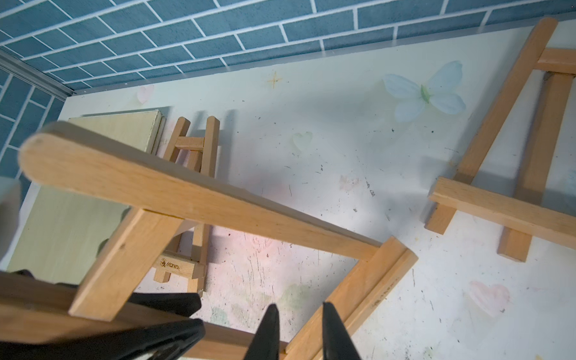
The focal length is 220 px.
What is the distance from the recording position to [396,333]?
241mm

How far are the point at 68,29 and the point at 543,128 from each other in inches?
32.25

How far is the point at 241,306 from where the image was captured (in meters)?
0.309

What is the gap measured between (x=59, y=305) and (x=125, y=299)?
2.5 centimetres

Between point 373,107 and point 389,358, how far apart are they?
0.311m

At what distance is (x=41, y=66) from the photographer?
601 mm

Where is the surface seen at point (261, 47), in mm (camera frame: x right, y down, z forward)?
(-51, -244, 443)

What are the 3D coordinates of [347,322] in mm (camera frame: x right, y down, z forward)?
(52, 114, 181)

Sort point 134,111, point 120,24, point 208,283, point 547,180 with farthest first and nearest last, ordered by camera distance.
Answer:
1. point 134,111
2. point 120,24
3. point 208,283
4. point 547,180

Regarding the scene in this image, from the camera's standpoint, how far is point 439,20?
33.8cm

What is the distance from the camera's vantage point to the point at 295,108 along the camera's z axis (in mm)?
385

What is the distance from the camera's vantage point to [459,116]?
29.2 cm

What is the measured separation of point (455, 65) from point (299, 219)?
0.345 m

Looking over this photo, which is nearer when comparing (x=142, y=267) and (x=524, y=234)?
(x=142, y=267)

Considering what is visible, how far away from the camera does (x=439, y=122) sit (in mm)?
298

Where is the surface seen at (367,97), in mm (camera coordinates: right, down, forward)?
(127, -121, 346)

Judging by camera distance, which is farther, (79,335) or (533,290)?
(533,290)

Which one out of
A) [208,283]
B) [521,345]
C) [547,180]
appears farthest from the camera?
[208,283]

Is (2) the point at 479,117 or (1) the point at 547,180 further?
(2) the point at 479,117

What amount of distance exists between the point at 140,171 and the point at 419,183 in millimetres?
304

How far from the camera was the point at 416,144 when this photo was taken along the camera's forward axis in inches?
11.75

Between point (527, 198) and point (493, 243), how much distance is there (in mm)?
58

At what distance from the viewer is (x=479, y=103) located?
28.8cm
